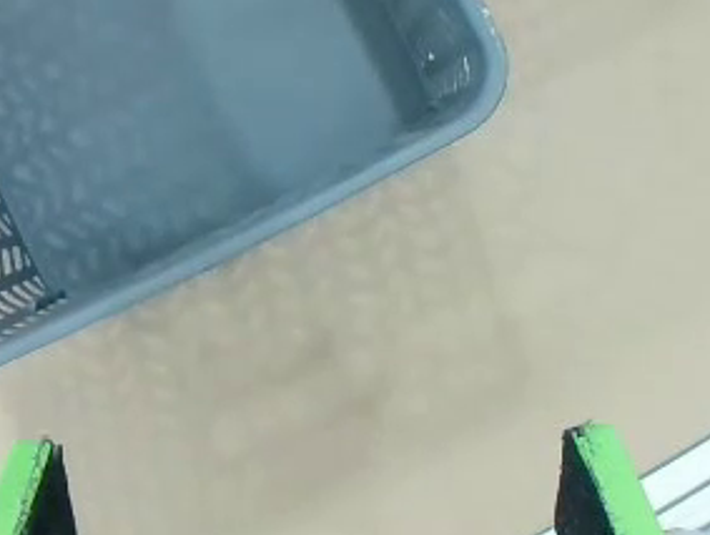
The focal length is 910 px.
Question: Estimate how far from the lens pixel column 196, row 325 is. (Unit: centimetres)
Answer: 41.0cm.

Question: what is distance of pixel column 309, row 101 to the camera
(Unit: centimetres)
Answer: 39.7cm.

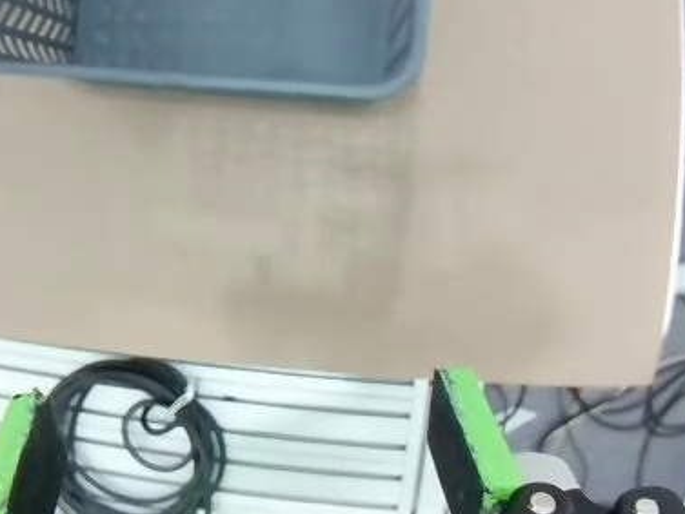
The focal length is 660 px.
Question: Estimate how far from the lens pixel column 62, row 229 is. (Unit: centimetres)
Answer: 40.5cm.

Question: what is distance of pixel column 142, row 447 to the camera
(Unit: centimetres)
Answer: 56.3cm.

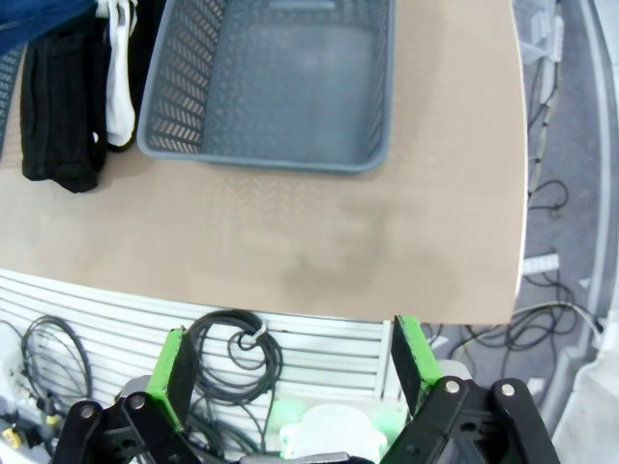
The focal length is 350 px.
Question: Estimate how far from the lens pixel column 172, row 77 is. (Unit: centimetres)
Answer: 31.8cm.

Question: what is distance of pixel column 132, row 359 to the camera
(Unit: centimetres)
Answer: 60.5cm.

